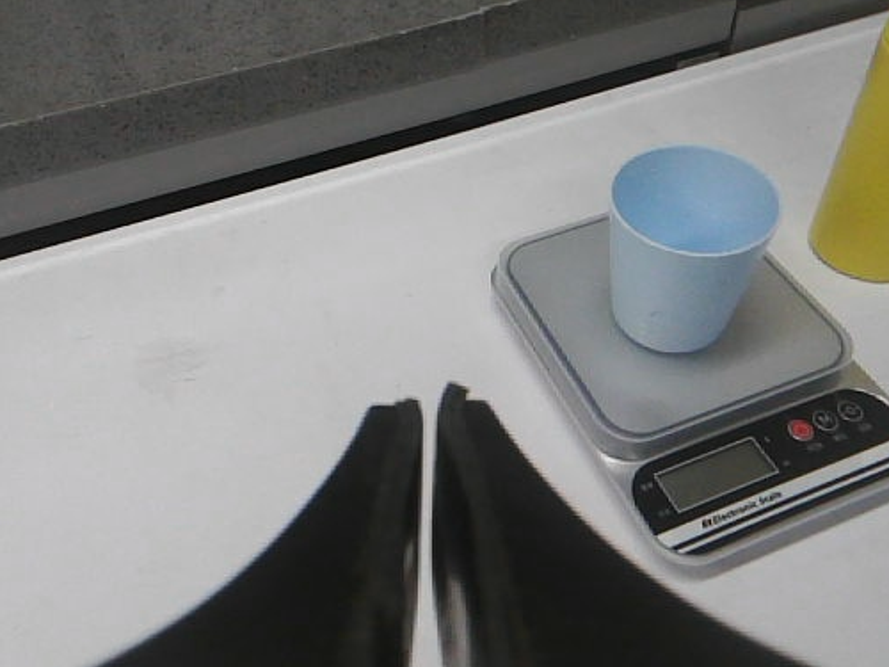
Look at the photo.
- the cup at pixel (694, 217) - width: 6.6 cm
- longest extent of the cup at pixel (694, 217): 9.9 cm
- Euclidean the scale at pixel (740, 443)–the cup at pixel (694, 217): 11.1 cm
